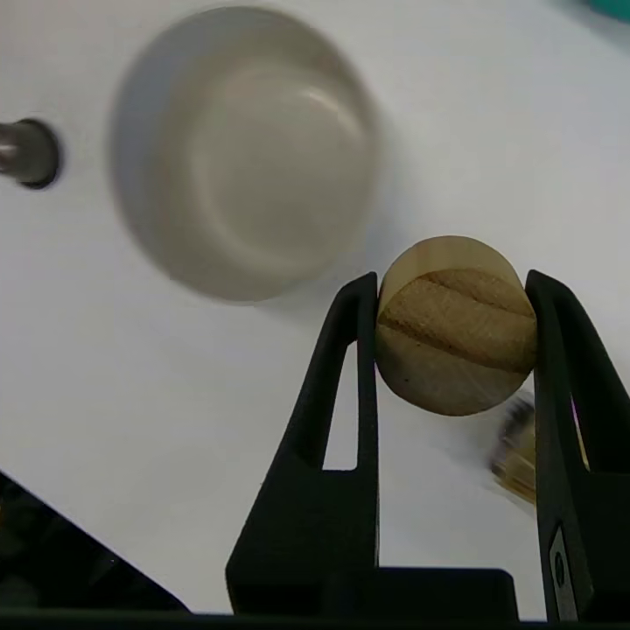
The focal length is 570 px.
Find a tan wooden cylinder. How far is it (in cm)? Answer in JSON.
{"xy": [454, 325], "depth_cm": 11.6}
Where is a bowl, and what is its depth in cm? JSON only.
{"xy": [245, 150], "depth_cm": 27.6}
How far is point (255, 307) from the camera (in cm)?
29.3
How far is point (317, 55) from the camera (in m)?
0.25
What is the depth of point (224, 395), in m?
0.30
